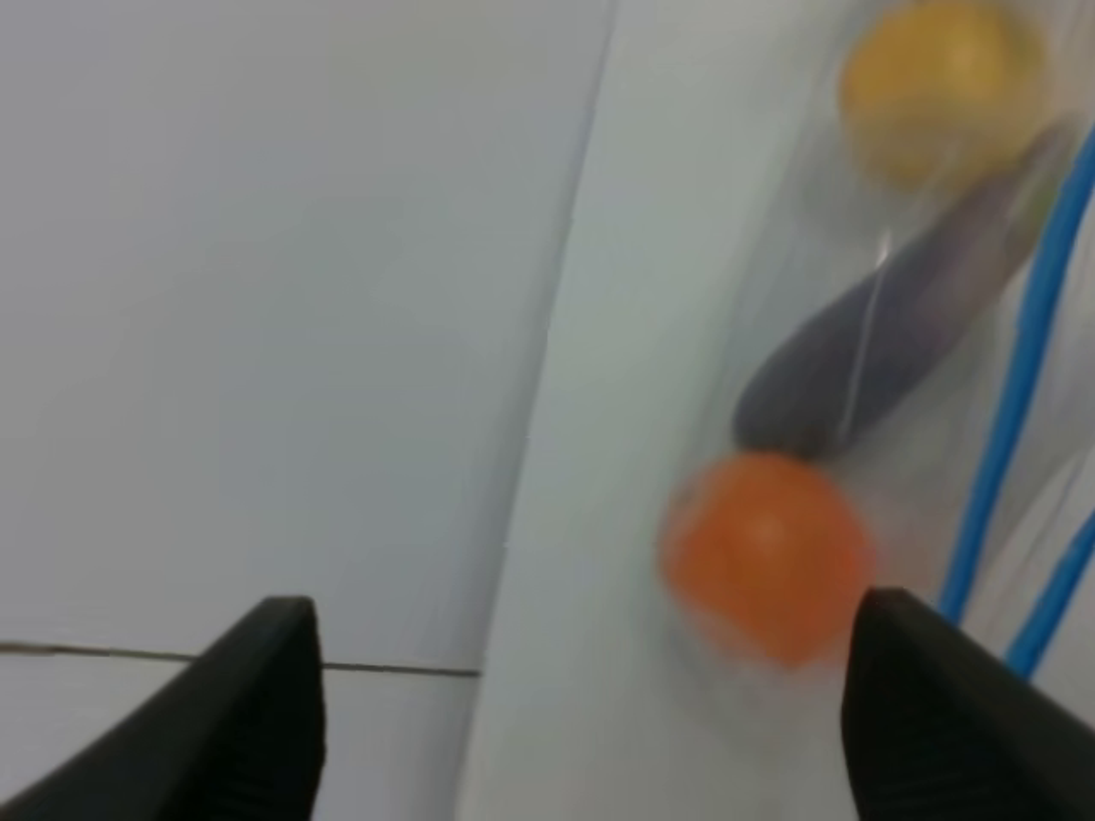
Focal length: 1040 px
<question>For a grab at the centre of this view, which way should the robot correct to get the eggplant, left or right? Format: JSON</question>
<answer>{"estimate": "right"}</answer>
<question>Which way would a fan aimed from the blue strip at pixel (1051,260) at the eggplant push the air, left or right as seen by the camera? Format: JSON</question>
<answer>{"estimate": "left"}</answer>
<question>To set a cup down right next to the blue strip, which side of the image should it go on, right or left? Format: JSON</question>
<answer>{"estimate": "right"}</answer>
